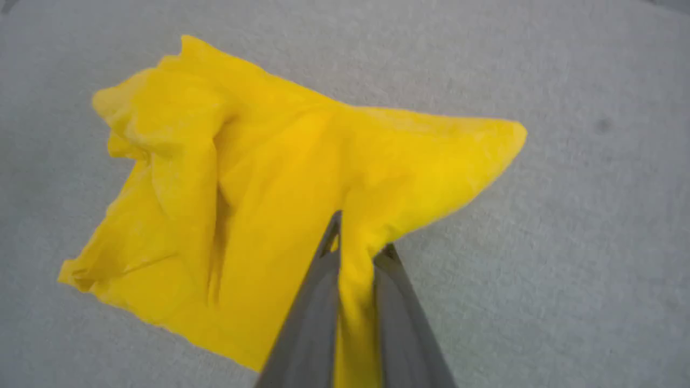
What is the distance between the garment located at (258, 178) and pixel (101, 213), measured point to point? In inches, please. A rough figure will do. Spell it out.

five inches

What is the distance between pixel (102, 263) and pixel (622, 333), measured point to point? In inches, please. A rough figure will do. Spell it out.

eleven inches

What is the distance between pixel (146, 325) and pixel (99, 180), measured point to point? In inches, please. A rough figure will do. Spell it out.

four inches

